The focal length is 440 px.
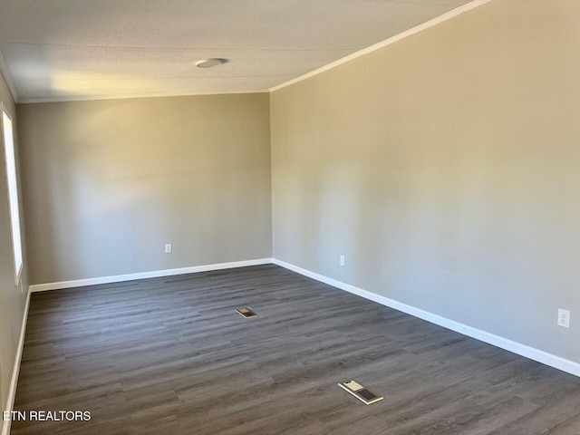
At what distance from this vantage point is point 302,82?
17.3 feet

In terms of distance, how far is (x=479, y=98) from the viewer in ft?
10.5

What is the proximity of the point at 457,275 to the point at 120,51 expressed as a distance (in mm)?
3129

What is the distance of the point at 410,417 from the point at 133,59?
10.7ft

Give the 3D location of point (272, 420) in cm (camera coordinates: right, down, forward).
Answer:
(-10, 110, 237)

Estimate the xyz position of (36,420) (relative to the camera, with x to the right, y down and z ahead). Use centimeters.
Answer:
(-138, 111, 238)

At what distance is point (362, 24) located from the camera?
3.23 meters

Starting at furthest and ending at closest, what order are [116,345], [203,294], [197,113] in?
1. [197,113]
2. [203,294]
3. [116,345]

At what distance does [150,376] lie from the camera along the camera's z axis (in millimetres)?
2885

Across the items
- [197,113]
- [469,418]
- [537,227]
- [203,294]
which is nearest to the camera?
[469,418]

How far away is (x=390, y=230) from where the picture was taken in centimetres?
413

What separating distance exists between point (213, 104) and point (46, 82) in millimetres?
2086

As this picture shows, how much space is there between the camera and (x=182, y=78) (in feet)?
14.7

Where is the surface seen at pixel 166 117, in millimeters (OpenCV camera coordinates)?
(-1563, -1266, 5504)

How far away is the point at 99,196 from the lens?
527 cm

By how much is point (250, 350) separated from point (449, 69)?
265 cm

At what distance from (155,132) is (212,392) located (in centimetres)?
373

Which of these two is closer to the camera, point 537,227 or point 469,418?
point 469,418

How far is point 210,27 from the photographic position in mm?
2904

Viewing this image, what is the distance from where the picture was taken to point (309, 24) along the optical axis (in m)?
3.08

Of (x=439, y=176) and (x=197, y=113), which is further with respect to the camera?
(x=197, y=113)

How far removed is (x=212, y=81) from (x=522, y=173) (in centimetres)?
328
